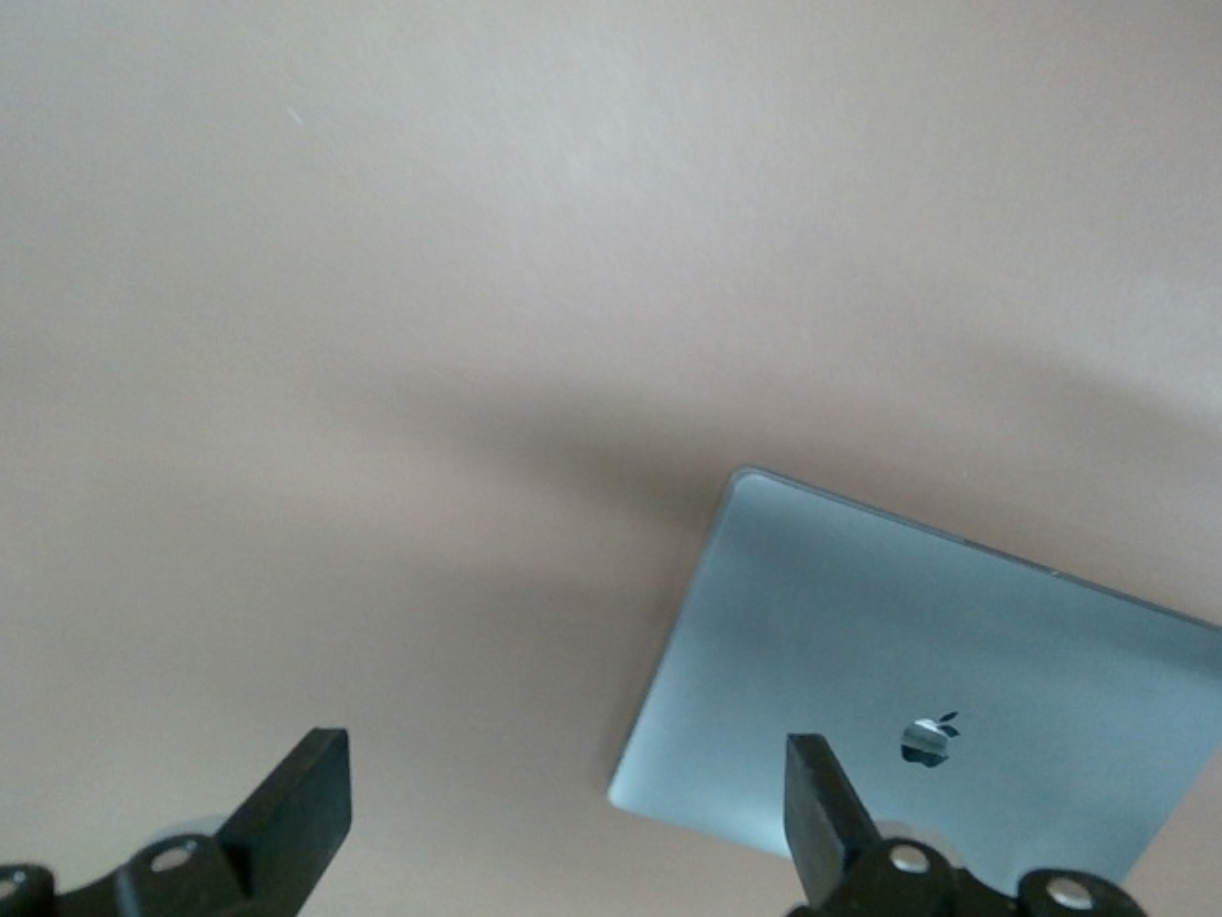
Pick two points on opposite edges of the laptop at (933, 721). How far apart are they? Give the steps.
Real size ≈ 30.6 cm
Opposite edges: (673, 633), (1177, 805)
Size in pixels = sqrt((1177 - 673)^2 + (805 - 633)^2) = 533 px
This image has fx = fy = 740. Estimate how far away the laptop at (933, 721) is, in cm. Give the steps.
Depth = focal length * real size / size in pixels = 740 * 30.6 / 533 = 42.5 cm
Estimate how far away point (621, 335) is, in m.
0.357
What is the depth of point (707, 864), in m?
0.433
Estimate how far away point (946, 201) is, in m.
0.340
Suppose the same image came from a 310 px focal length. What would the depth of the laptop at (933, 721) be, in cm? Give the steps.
Depth = focal length * real size / size in pixels = 310 * 30.6 / 533 = 17.8 cm
